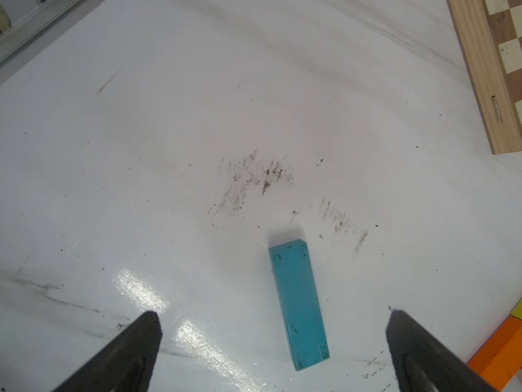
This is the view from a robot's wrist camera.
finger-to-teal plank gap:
98 mm
